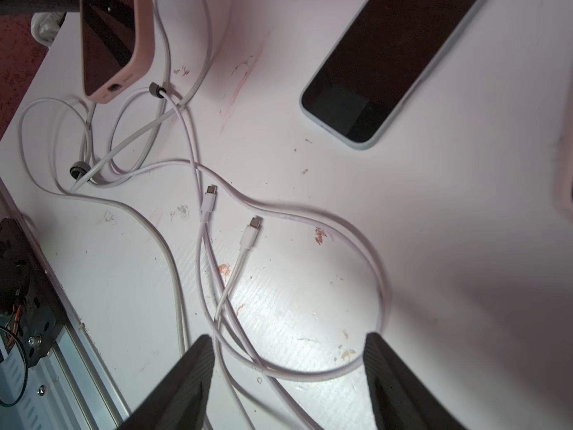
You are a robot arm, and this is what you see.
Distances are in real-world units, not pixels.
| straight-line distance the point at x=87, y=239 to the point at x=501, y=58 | 42.8 cm |
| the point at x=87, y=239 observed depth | 29.2 cm |
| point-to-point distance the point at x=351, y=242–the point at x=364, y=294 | 3.6 cm |
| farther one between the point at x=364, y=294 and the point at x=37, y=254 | The point at x=37, y=254 |
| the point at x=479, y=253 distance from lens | 15.3 cm |
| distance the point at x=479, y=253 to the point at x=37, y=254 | 49.0 cm |
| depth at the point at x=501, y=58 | 16.4 cm |
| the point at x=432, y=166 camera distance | 17.0 cm |
